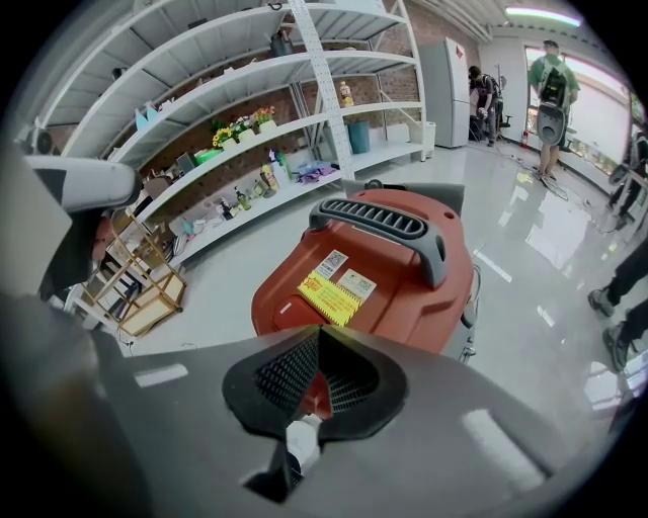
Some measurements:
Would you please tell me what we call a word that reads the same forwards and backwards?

A palindrome

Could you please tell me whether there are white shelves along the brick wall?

Yes, white shelves stand along the brick wall.

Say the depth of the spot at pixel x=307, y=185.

Looking through the camera, the spot at pixel x=307, y=185 is about 991 mm away.

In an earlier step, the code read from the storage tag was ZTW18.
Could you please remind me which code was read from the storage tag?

ZTW18

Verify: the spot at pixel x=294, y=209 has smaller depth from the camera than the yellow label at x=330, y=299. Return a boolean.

false

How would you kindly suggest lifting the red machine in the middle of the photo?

Please grip it firmly by the grey handle on top and lift it slowly, keeping it level.

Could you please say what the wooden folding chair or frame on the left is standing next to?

The wooden frame is next to the white shelves.

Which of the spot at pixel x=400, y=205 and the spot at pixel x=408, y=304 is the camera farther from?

Of the pair the spot at pixel x=400, y=205 and the spot at pixel x=408, y=304, the one farther out is the spot at pixel x=400, y=205.

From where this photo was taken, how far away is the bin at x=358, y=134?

Along the camera's viewing axis, the bin at x=358, y=134 is 1076 mm out.

